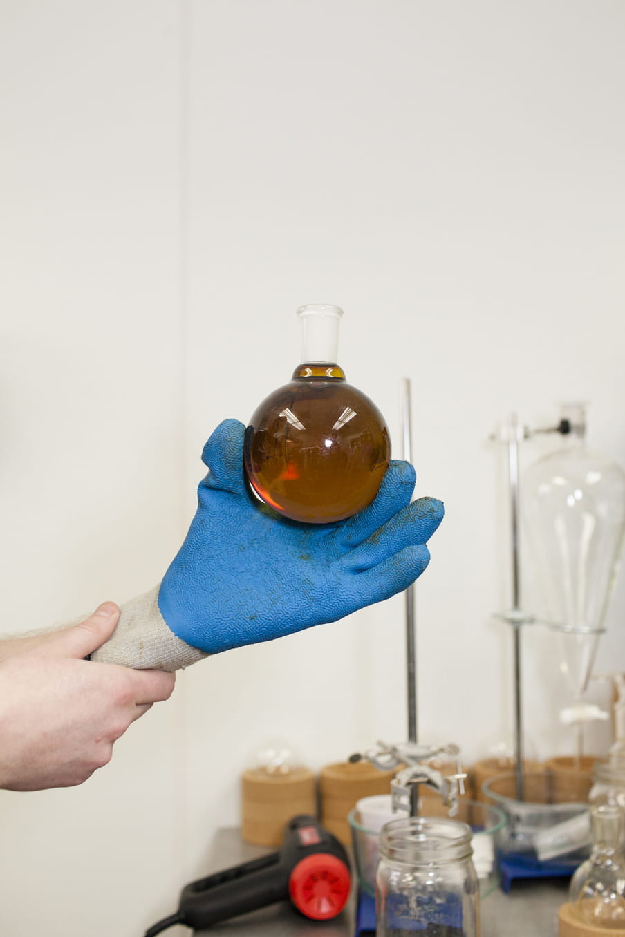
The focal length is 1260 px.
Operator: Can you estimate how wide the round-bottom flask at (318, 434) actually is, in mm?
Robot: 96 millimeters.
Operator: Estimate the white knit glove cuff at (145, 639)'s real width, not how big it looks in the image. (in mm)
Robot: 72 millimeters.
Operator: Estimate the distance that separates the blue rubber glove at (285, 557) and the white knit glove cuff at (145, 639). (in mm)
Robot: 123 millimeters.
